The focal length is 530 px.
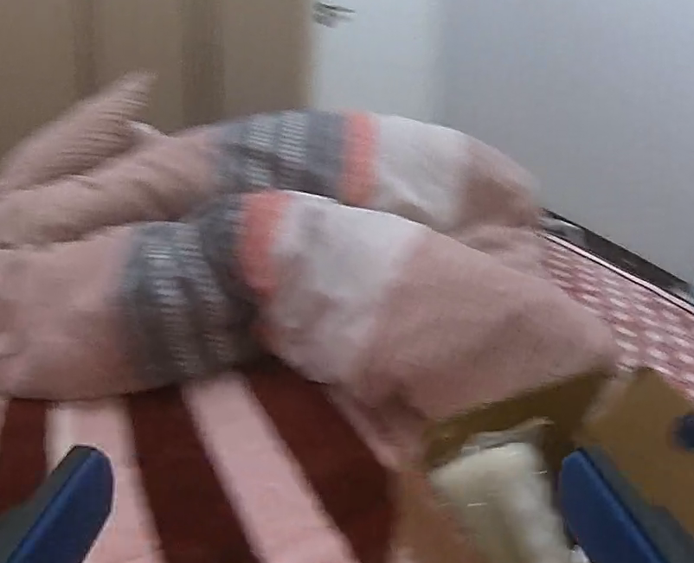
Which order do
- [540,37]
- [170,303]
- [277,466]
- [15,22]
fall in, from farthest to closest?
[540,37], [15,22], [170,303], [277,466]

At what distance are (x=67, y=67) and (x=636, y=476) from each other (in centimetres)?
194.7

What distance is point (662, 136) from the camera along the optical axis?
1.72m

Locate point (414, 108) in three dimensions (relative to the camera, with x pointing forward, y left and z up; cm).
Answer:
(299.7, -39.6, 101.8)

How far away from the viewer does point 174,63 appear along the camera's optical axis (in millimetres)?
1770

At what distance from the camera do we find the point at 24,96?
5.065ft

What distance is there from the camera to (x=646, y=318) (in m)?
0.66

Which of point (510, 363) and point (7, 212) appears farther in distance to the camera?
point (7, 212)

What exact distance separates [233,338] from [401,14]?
2.69 metres

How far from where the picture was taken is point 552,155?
223.4 cm

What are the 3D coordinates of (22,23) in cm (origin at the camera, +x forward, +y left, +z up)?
(141.8, 110.6, 89.6)

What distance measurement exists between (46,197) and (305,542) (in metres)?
0.50

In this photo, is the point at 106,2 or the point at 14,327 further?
the point at 106,2

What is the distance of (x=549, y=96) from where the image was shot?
215.8 cm

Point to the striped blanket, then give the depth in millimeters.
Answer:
(201, 540), 358 millimeters

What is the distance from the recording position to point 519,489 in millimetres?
212

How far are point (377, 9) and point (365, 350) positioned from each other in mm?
2668

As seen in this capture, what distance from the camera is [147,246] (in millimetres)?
481
